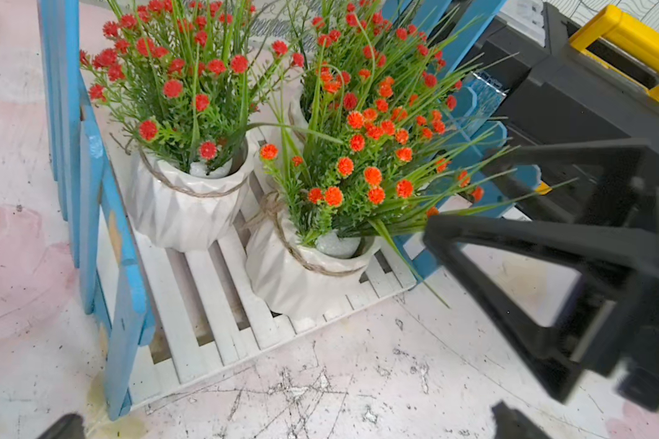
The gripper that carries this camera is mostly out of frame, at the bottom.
how far till the fingertips are even with the rack @ column 127, row 278
In inches, please. Format: JSON

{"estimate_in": 2.5}

Can you see if the rack @ column 127, row 278 is left of the fingertips? Format: JSON

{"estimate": true}

